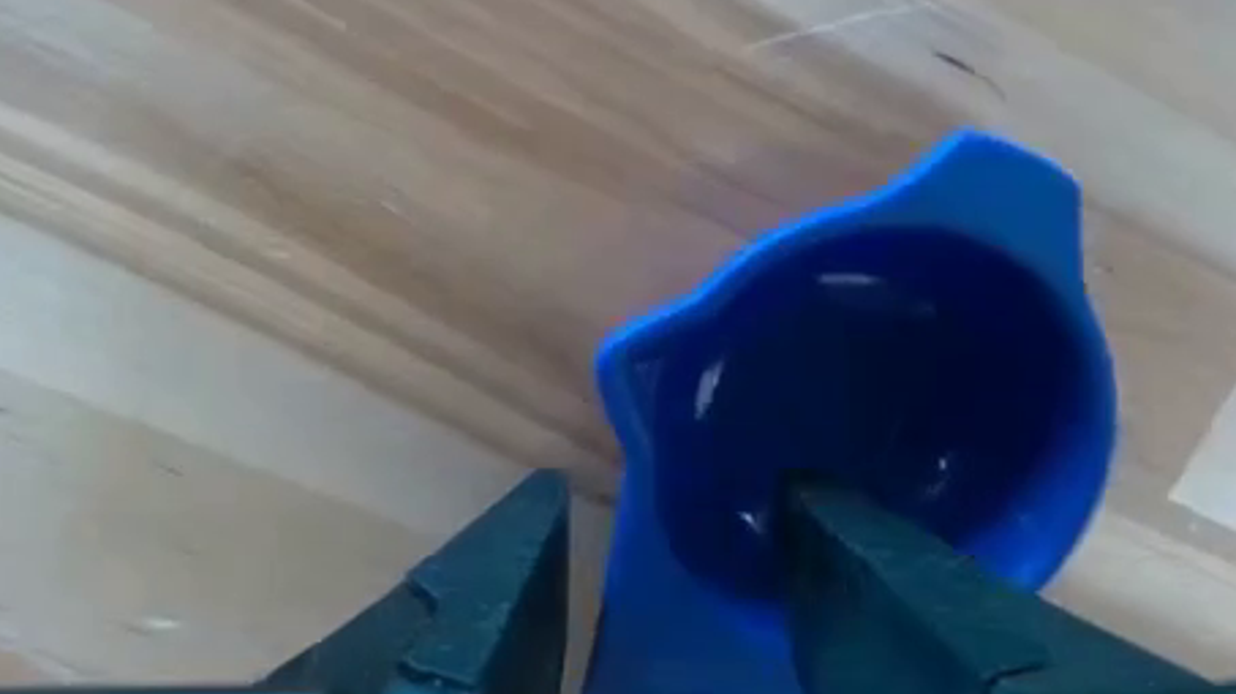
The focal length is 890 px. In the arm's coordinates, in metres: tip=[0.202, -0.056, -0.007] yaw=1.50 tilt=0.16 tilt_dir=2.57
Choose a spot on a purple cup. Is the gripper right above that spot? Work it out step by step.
Purple cup: pixel (883, 417)
Spot straight below the gripper: (683, 501)
Gap right in the picture ≈ 0.026 m
Gap up in the picture ≈ 0.009 m
Picture right, in the arm's axes = (cos(yaw), sin(yaw)) = (cos(1.50), sin(1.50)) = (0.071, 0.997)
Picture up, in the arm's axes = (-sin(yaw), cos(yaw)) = (-0.997, 0.071)
Move = gap right × picture right + gap up × picture up = 0.026 × (0.071, 0.997) + 0.009 × (-0.997, 0.071) = (-0.007, 0.027) m
Goal = tip + move = (0.202, -0.056) + (-0.007, 0.027) = (0.195, -0.029) m
Distance to move = √((-0.007)² + 0.027²) = 0.028 m
Lined up (within 0.02 m)? 0.028 ≥ 0.02, so no
